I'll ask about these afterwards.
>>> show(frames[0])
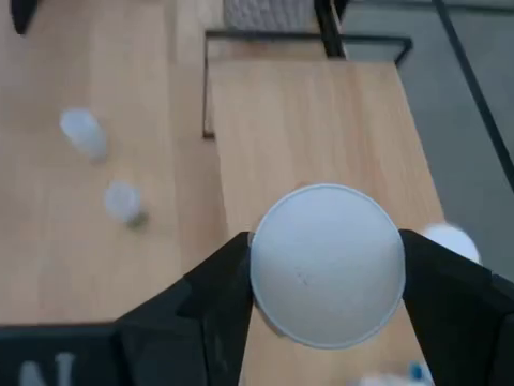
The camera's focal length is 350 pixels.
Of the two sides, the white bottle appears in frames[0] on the left.
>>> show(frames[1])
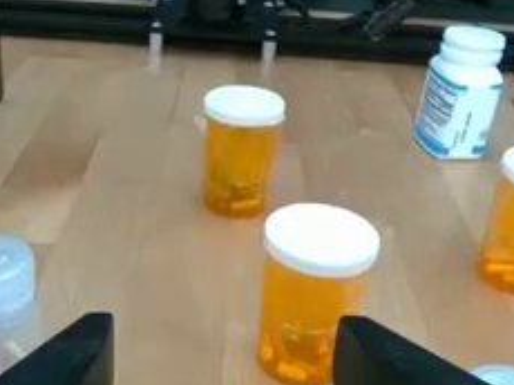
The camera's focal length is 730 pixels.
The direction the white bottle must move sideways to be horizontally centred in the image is left.
